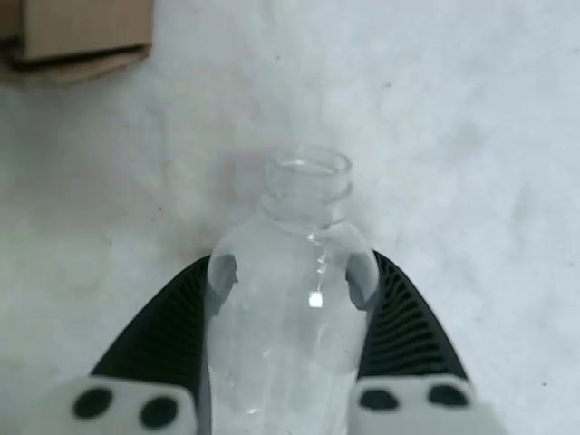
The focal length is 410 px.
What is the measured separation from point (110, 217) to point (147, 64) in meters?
0.050

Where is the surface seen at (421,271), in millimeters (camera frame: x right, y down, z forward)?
(41, 18, 137)

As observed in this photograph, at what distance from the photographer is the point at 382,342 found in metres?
0.095

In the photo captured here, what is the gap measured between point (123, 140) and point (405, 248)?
95 millimetres

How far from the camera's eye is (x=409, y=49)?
112 mm

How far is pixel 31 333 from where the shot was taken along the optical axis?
0.497 feet

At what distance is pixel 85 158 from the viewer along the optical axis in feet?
0.414

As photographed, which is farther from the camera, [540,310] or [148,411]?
[540,310]

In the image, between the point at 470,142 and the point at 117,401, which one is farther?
the point at 470,142

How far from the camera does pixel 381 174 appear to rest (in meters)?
0.125

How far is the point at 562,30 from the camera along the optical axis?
0.109 metres

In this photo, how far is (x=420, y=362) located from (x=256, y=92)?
83 millimetres

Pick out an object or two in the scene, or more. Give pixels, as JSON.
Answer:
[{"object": "clear uncapped bottle", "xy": [288, 363]}]

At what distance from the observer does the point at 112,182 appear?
0.424 ft

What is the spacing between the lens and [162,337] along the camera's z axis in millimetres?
93

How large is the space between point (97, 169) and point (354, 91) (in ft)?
0.269

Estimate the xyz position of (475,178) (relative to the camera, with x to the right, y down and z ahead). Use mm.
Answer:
(53, -12, 124)
